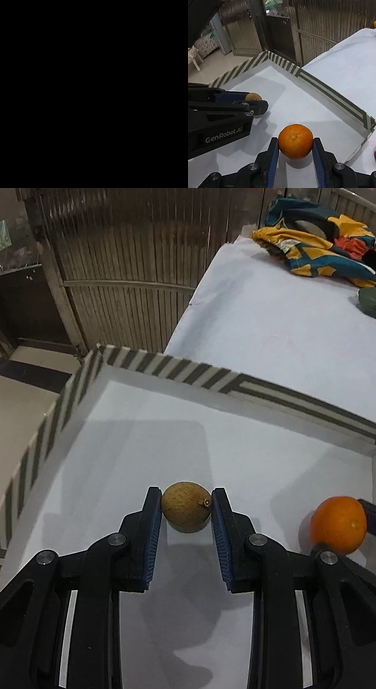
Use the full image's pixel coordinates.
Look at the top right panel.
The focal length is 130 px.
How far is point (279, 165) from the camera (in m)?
0.135
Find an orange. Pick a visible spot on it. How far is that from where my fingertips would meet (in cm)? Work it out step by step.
Where the fingertips would meet: pixel (293, 144), depth ~ 12.9 cm
Orange: pixel (296, 141), depth ~ 10.7 cm
Forward = object depth - fingertip depth = 10.7 - 12.9 = -2.2 cm
Right of the fingertips ~ 0.2 cm
Down from the fingertips ~ -0.9 cm
Straight-line distance = sqrt(forward**2 + right**2 + down**2) = sqrt((-2.2)**2 + 0.2**2 + (-0.9)**2) = 2.4 cm
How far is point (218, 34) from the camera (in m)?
1.848
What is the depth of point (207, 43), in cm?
224.1
